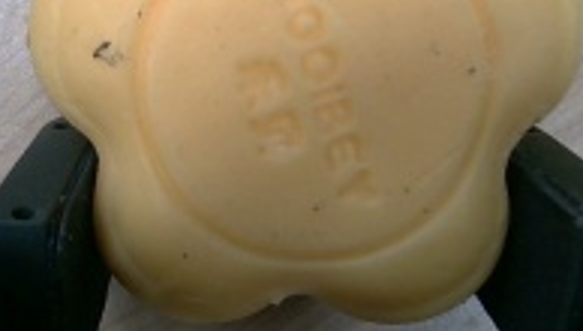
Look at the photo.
### Please tell me the depth of pixel (482, 191) as seen from the camera. Reply in plain English.
Around 6.9 cm.

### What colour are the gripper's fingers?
Very dark, nearly black

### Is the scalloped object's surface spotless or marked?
It is marked with a few small dark specks.

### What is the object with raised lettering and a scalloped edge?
It looks like a flower-shaped bar of soap.

### Is it pixel (22, 221) or pixel (4, 40) that's closer to the camera? Reply in plain English.
Going with pixel (22, 221).

### does pixel (25, 239) exceed 10 cm in distance from the camera
no

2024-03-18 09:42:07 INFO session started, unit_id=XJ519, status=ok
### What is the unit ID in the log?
The unit ID is XJ519.

### depth of the soap at (308, 70)
Reply in plain English.
Estimated at 6.1 cm.

